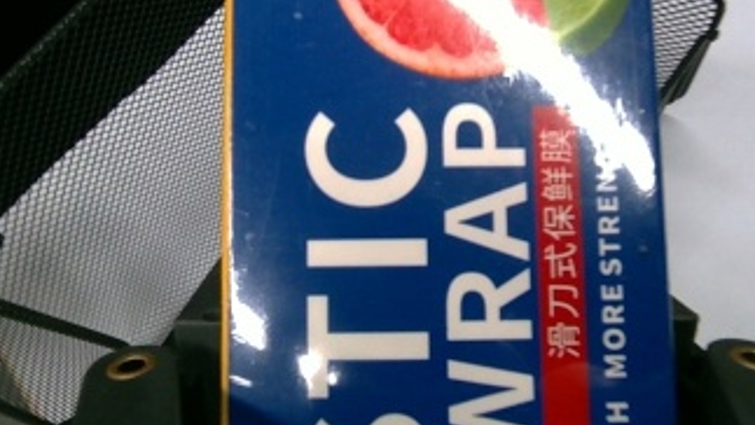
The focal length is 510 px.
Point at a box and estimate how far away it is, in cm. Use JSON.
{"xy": [447, 241], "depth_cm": 6.8}
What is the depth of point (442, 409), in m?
0.066
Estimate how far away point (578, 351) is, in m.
0.066
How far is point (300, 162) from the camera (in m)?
0.070
